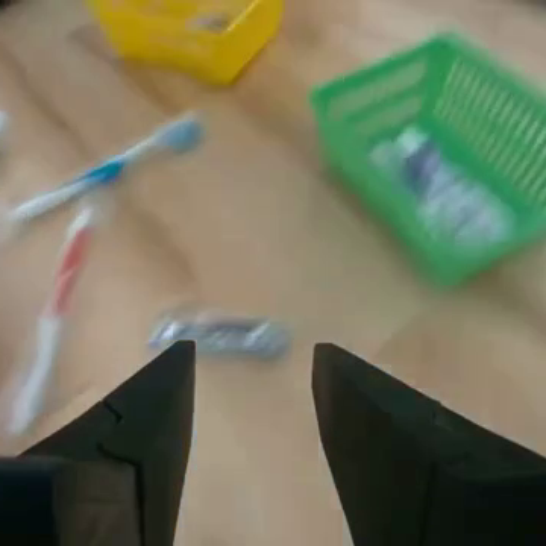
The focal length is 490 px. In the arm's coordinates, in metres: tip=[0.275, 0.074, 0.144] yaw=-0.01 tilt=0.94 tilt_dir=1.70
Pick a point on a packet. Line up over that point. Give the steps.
Packet: at (214, 334)
Where the gripper would land: (301, 484)
Error right in the picture: about -0.044 m
Error up in the picture: about 0.086 m
Picture right, in the arm's axes = (cos(yaw), sin(yaw)) = (cos(-0.01), sin(-0.01)) = (1.000, -0.010)
Picture up, in the arm's axes = (-sin(yaw), cos(yaw)) = (0.010, 1.000)
Move = error right * picture right + error up * picture up = -0.044 * (1.000, -0.010) + 0.086 * (0.010, 1.000) = (-0.043, 0.086) m
Goal = tip + move = (0.275, 0.074) + (-0.043, 0.086) = (0.232, 0.160) m
Distance to move = sqrt((-0.043)^2 + 0.086^2) = 0.096 m
Lined up before moving (within 0.02 m)? 0.096 >= 0.02, so no
